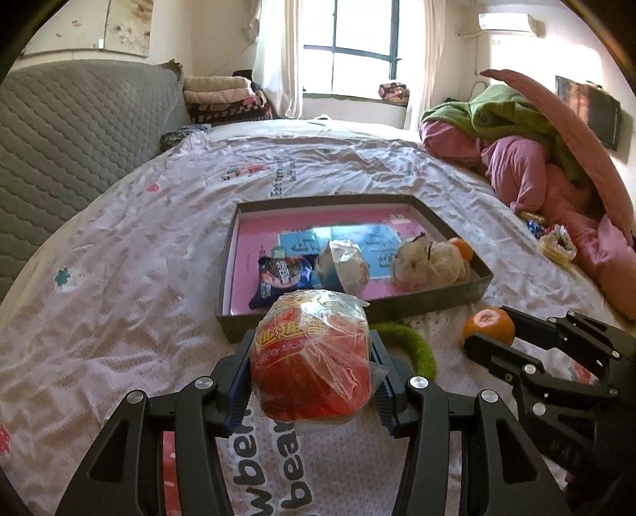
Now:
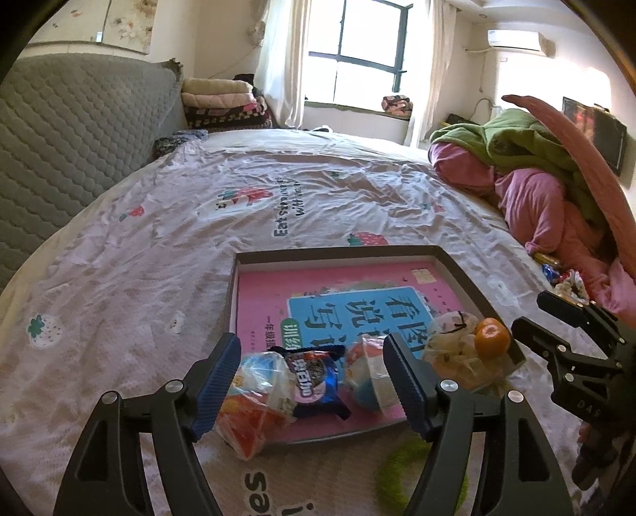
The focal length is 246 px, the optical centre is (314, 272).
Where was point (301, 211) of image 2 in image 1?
[294, 178]
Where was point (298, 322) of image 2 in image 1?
[286, 248]
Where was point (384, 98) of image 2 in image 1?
[381, 86]
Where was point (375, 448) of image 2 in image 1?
hidden
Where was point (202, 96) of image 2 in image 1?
[203, 93]
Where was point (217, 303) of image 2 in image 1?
[221, 240]
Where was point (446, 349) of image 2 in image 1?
[413, 256]
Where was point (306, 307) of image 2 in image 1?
[293, 238]
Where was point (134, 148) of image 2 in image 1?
[143, 142]
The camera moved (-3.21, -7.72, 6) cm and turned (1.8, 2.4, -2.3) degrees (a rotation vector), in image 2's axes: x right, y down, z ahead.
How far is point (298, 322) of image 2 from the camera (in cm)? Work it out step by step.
Same point in image 1: (286, 248)
Lens distortion: small
Corrected for the turn = (286, 248) rotated by (-1.8, -2.4, 2.3) degrees = (276, 254)
Disparity in y = 254 - 322 = -68 px
Pixels from centre = 254 - 272 = -18 px
Depth = (focal length × move down - pixels from centre × move ahead) / disparity = (246 × (-7.72) - (-18) × 6) / (-68) = (-1899.12 - (-108)) / (-68) = -1791.12 / (-68) = 26.3 cm
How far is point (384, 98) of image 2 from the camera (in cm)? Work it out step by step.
Same point in image 1: (381, 86)
Lens distortion: too large to triangulate
Estimated depth ≈ 219.3 cm
